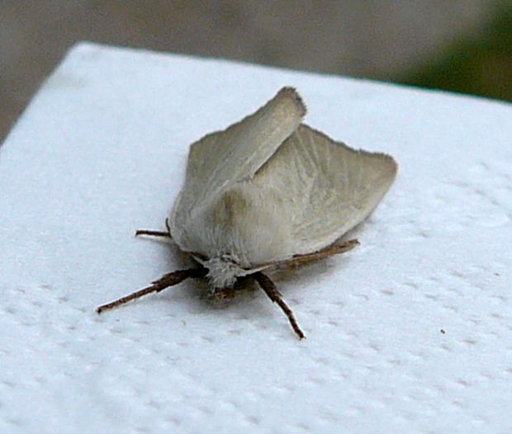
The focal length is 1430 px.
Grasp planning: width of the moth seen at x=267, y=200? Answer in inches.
0.6 inches
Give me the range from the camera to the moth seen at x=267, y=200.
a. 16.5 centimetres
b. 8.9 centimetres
b.
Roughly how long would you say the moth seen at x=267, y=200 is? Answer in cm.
2.1 centimetres
